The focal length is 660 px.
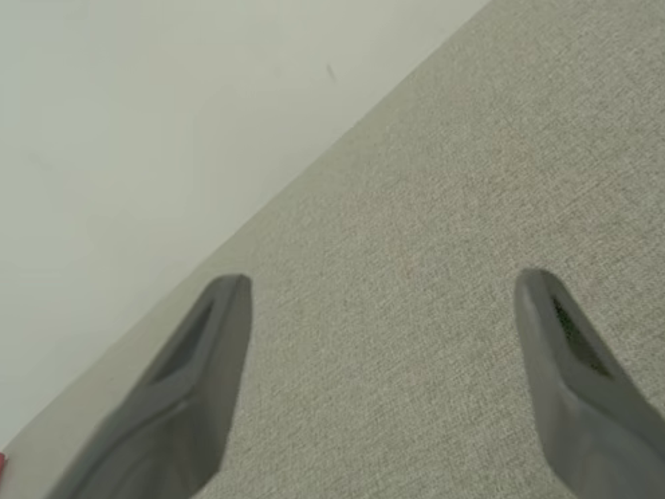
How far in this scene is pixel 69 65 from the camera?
25.10 inches

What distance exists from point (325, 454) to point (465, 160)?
5.60 inches

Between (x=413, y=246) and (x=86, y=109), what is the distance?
1.577ft

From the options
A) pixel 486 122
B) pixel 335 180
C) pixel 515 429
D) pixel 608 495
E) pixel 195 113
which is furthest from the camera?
pixel 195 113

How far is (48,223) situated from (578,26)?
1.986 feet

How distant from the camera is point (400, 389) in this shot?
23.6 centimetres

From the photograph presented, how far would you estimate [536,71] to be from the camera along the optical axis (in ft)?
0.98

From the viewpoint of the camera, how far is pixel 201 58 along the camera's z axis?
0.62 meters

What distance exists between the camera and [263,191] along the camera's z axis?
696 millimetres

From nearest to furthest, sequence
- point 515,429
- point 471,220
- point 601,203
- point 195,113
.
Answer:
point 515,429, point 601,203, point 471,220, point 195,113

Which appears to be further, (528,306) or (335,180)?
(335,180)

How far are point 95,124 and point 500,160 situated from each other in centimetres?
50.0

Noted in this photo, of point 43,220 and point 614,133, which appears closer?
point 614,133

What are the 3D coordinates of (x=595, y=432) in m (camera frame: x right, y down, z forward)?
(0.032, 0.023, 0.077)

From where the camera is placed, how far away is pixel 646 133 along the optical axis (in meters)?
0.22

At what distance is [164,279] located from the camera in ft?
2.50

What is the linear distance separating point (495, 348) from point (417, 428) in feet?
0.12

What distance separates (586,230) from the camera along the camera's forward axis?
0.21m

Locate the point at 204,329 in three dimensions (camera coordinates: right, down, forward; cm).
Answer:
(-1.9, 1.2, 10.0)

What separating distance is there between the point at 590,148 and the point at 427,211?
0.08 metres

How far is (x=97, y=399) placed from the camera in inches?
19.36

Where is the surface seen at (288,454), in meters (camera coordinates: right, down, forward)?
(-0.017, 0.082, 0.264)

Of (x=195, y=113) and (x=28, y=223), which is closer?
(x=195, y=113)
